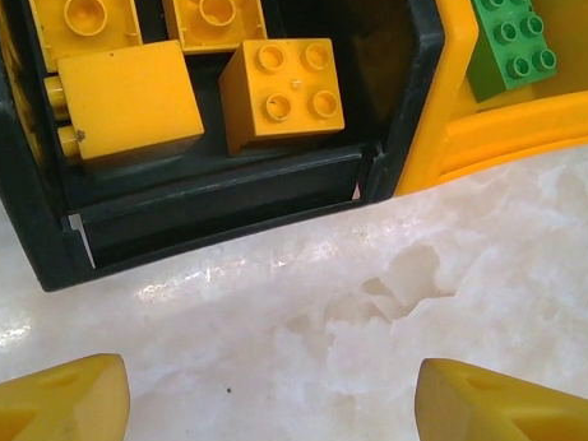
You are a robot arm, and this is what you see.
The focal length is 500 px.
Suppose each object is pasted where the other one was. Is the yellow-orange lego at pixel x=278, y=83 now to the left or right of the yellow brick at pixel x=128, y=96?
A. right
B. left
B
Which direction, left or right, would the yellow brick at pixel x=128, y=96 need to go to end up on the other side of the yellow-orange lego at pixel x=278, y=83 as seen by the camera?
A. left
B. right
B
